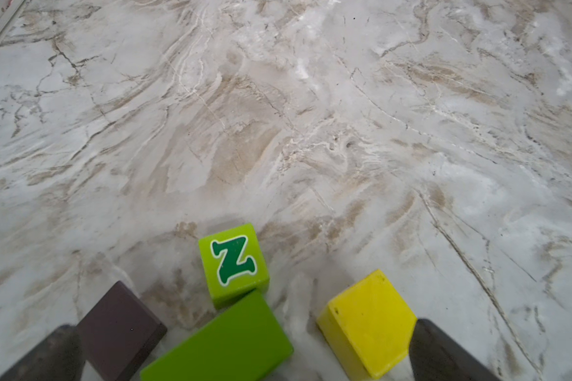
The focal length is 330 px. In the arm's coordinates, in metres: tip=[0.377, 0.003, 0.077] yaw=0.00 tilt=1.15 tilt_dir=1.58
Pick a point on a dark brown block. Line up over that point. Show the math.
Dark brown block: at (121, 331)
Where the gripper would land: (248, 369)
Offset right in the picture ≈ -0.055 m
Offset up in the picture ≈ 0.013 m
Picture right, in the arm's axes = (cos(yaw), sin(yaw)) = (cos(0.00), sin(0.00)) = (1.000, 0.000)
Picture up, in the arm's axes = (-sin(yaw), cos(yaw)) = (0.000, 1.000)
Move = offset right × picture right + offset up × picture up = -0.055 × (1.000, 0.000) + 0.013 × (0.000, 1.000) = (-0.055, 0.013) m
Target = tip + move = (0.377, 0.003) + (-0.055, 0.013) = (0.322, 0.016) m
Distance to move = √((-0.055)² + 0.013²) = 0.057 m
Lined up before the move (within 0.02 m)? 0.057 ≥ 0.02, so no
